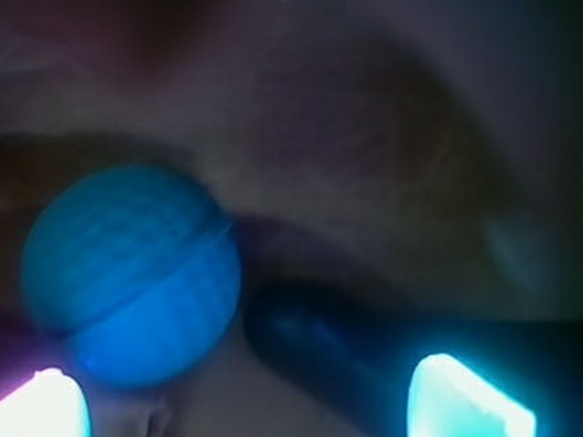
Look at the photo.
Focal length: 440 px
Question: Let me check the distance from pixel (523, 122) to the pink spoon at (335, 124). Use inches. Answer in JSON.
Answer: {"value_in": null}

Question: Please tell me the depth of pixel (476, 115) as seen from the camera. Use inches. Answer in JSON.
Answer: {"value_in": 4.5}

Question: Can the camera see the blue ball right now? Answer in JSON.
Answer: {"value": true}

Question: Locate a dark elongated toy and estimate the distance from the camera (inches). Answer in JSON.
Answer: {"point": [330, 343], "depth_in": 3.9}

